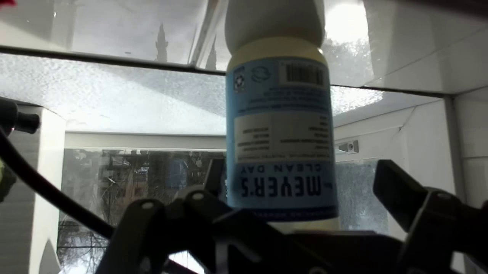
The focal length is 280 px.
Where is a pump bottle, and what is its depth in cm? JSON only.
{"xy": [280, 114], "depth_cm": 14.4}
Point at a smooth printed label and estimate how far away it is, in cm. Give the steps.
Pixel: (280, 152)
Opposite edges: (276, 57), (282, 220)
Size in pixels = sqrt((282 - 276)^2 + (220 - 57)^2) = 163 px
True size: about 8.4 cm
Depth = focal length * true size / size in pixels = 280 * 8.4 / 163 = 14.4 cm
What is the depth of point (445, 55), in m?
0.191
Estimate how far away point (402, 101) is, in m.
0.298
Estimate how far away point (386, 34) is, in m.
0.162
